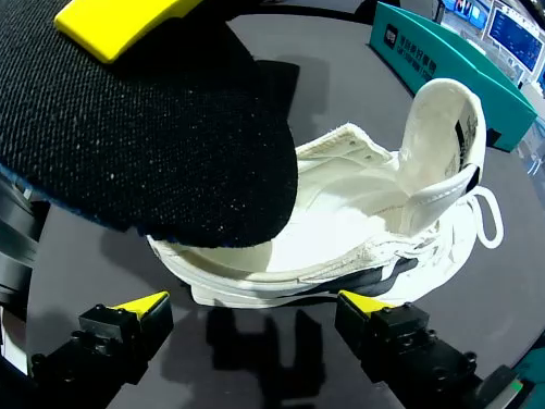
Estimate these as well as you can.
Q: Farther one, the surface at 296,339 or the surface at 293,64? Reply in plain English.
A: Between the surface at 296,339 and the surface at 293,64, the one lying at greater depth is the surface at 293,64.
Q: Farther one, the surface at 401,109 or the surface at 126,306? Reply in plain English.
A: Between the surface at 401,109 and the surface at 126,306, the one lying at greater depth is the surface at 401,109.
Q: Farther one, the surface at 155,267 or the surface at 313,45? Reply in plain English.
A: Between the surface at 155,267 and the surface at 313,45, the one lying at greater depth is the surface at 313,45.
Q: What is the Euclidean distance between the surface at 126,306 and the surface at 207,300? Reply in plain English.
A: Measured point to point, the surface at 126,306 and the surface at 207,300 are 102 millimetres apart.
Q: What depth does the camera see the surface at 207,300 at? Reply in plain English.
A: Relative to the camera, the surface at 207,300 sits at a depth of 171 millimetres.
